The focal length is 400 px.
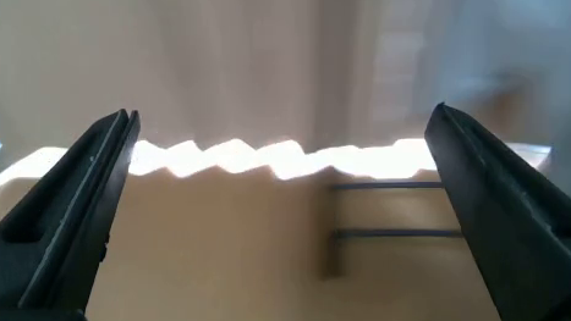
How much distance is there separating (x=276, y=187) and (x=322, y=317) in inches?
15.62

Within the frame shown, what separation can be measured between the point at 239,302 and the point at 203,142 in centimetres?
48.2

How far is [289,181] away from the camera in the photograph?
4.018 feet

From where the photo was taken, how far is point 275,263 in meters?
1.070

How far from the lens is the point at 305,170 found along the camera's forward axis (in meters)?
1.247

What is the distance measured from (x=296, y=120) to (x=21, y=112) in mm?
850

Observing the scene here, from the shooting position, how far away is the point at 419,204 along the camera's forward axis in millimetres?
1144

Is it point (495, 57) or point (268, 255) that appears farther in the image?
point (268, 255)

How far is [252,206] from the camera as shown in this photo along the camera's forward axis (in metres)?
1.180

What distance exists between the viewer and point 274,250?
42.88 inches

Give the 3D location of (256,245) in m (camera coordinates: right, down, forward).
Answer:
(-0.086, 0.234, 1.103)

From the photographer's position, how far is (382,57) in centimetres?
92.6

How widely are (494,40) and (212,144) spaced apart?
796mm

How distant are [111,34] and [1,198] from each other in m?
0.851

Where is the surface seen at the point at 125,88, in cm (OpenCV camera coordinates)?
(-44.3, -19.9, 104.4)

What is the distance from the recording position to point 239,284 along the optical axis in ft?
3.416

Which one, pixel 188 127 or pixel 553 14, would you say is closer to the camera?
pixel 553 14

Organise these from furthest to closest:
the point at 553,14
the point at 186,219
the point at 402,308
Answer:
the point at 186,219 → the point at 402,308 → the point at 553,14

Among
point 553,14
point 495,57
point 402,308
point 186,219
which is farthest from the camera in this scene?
point 186,219

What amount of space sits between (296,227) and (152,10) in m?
0.678

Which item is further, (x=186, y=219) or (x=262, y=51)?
(x=186, y=219)

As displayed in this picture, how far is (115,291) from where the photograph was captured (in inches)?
41.46

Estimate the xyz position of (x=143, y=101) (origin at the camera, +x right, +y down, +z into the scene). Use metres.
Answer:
(-0.406, -0.167, 1.084)
